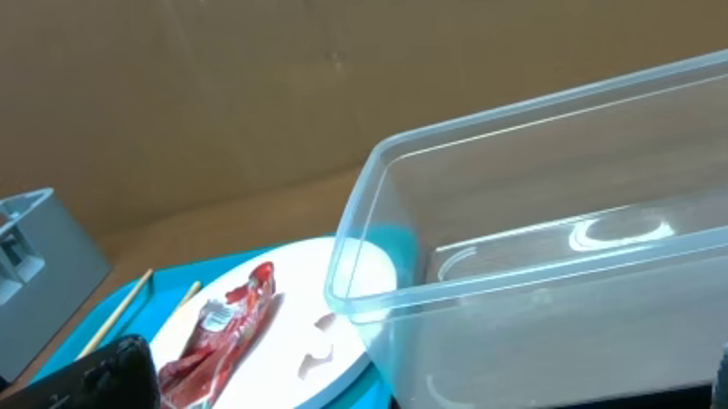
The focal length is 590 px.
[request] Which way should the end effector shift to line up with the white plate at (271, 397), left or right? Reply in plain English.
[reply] Should be left.
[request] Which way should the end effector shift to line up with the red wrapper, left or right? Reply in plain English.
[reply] Should be left.
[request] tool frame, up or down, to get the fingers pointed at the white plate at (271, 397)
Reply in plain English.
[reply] It's down.
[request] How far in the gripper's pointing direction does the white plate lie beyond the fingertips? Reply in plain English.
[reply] That'd be 19.3 cm.
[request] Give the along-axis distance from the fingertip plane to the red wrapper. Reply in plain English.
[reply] Close to 21.4 cm.
